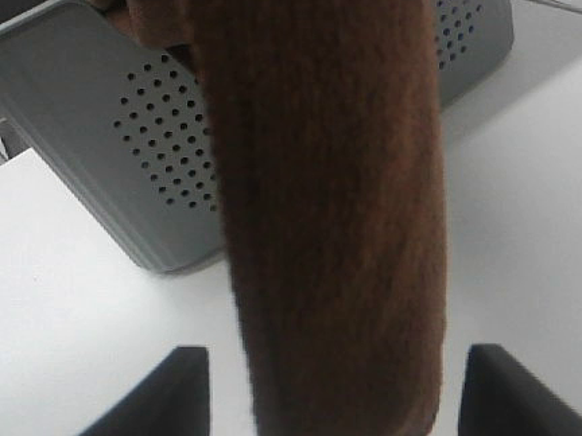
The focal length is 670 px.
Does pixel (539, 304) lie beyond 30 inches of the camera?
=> nope
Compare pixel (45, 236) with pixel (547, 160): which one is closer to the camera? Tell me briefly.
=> pixel (547, 160)
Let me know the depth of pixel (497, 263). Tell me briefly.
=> Depth: 14.0 inches.
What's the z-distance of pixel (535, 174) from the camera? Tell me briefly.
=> I'd say 15.4 inches.
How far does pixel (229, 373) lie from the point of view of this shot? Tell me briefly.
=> Looks like 14.9 inches.
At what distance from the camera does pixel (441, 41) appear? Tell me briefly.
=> Close to 17.1 inches.
